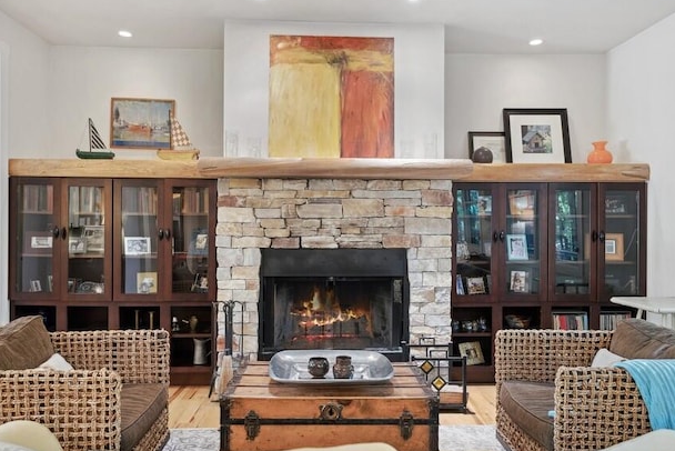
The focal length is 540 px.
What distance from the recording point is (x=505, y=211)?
14.0 ft

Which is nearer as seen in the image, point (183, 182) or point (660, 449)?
point (660, 449)

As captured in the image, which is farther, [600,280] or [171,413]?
[600,280]

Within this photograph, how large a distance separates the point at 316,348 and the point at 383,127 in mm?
1775

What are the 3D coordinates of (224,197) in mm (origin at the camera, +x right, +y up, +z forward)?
(-838, 211, 3978)

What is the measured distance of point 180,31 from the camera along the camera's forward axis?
4.20 metres

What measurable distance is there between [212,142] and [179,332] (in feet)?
5.38

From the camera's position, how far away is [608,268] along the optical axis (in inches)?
169

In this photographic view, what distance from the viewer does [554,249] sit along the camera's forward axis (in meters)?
4.26

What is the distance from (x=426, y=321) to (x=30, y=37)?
12.5 feet

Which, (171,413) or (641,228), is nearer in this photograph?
(171,413)

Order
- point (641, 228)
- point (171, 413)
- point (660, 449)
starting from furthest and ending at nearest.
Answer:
point (641, 228) → point (171, 413) → point (660, 449)

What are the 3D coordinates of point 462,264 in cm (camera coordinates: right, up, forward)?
(100, -31, 429)

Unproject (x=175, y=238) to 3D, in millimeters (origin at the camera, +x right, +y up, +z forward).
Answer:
(-1260, -99, 4174)

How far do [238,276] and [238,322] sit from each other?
34 cm

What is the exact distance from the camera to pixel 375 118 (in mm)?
4143

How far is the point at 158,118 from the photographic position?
4.61 metres

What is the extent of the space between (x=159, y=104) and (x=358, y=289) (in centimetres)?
233

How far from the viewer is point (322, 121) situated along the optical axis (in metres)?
4.11

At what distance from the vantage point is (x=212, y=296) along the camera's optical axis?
4103 mm

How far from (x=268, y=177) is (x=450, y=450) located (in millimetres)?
2150

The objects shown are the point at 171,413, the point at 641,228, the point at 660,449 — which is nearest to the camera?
the point at 660,449

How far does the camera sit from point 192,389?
4.10 metres
